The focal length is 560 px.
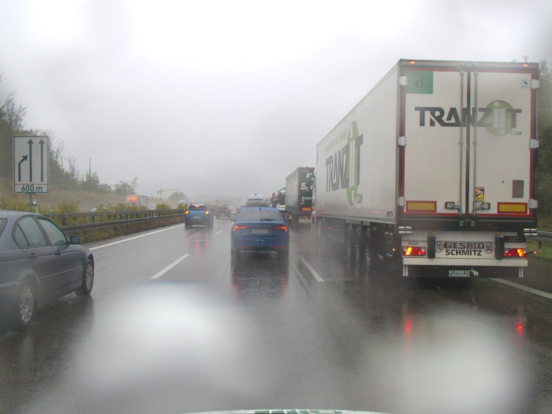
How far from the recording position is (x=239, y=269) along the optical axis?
15764mm

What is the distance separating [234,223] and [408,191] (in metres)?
7.35

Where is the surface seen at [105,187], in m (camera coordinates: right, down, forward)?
(-6.45, -0.68, 20.98)

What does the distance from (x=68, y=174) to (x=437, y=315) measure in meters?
16.3

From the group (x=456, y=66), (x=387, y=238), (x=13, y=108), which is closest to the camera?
(x=456, y=66)

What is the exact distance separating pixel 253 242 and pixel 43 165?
9366 mm

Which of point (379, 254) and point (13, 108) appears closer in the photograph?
point (379, 254)

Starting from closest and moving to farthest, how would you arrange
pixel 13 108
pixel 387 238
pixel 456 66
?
pixel 456 66, pixel 387 238, pixel 13 108

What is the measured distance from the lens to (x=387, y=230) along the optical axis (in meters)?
10.2

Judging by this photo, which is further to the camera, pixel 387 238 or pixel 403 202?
pixel 387 238

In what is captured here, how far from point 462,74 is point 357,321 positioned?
462cm

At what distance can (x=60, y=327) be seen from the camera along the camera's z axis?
20.1m

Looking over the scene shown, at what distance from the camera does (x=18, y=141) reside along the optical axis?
20.1 meters

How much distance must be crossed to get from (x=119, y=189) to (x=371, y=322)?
538 inches

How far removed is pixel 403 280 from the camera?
10025 mm

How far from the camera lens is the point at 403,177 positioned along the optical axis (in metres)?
10.1

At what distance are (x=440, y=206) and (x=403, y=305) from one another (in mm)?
1812

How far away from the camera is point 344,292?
33.0ft

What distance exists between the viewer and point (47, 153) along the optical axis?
20245mm

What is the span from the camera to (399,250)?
33.1ft

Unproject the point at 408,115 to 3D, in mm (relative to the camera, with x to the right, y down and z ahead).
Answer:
(2394, -1580, 10102)

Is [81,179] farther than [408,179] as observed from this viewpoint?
Yes

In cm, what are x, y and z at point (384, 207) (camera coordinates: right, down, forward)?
(197, 1, 1018)
